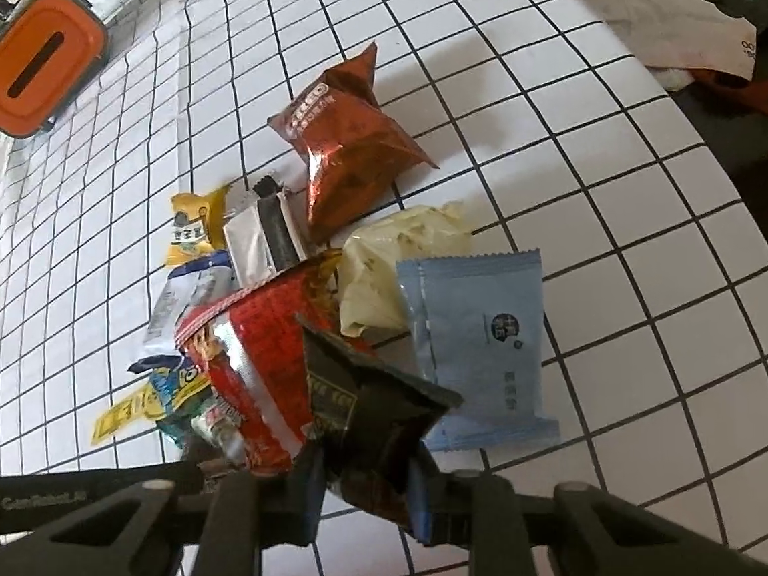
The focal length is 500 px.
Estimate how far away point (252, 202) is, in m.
0.30
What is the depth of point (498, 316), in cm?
19.5
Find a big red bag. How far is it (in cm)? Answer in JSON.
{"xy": [351, 148], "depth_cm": 24.5}
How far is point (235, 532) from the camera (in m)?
0.07
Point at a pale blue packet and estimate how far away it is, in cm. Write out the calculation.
Position in the image: (474, 308)
Edges: (467, 256), (487, 445)
Size in pixels = √((487 − 467)² + (445 − 256)²) = 190 px
Physical size ≈ 8.1 cm
Distance from the camera = focal length × physical size / size in pixels = 500 × 8.1 / 190 = 21.3 cm
